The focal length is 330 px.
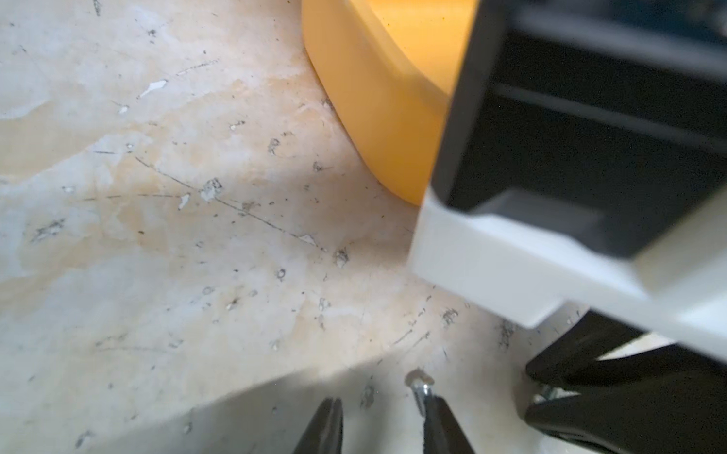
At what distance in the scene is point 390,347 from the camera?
0.416 ft

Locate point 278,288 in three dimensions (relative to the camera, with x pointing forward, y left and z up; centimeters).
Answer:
(12.7, 3.2, -2.2)

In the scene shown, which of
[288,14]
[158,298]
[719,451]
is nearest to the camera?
[719,451]

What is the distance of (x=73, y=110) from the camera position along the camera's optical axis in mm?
139

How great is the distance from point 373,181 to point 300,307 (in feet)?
0.218

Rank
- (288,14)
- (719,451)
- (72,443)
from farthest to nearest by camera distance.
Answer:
(288,14), (72,443), (719,451)

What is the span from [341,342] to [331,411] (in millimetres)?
38

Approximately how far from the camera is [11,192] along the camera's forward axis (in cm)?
12.0

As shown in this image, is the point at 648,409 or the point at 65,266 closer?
the point at 648,409

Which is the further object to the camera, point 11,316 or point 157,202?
point 157,202

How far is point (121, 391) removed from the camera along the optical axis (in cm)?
10.3

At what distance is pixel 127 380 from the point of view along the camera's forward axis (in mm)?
105

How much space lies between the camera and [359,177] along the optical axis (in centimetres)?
15.9

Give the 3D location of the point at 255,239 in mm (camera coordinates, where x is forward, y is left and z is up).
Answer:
(133, 42, -5)

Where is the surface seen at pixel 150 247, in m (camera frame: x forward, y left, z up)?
(0.123, 0.075, -0.007)

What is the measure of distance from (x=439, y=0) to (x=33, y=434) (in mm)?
267

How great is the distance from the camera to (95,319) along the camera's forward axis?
4.33 inches

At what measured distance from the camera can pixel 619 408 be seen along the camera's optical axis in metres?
0.086

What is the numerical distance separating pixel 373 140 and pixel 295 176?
0.130 ft

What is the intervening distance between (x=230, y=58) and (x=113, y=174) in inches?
3.06

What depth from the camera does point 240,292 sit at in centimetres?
12.3

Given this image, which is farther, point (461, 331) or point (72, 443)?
point (461, 331)

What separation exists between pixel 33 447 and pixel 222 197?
0.085 metres
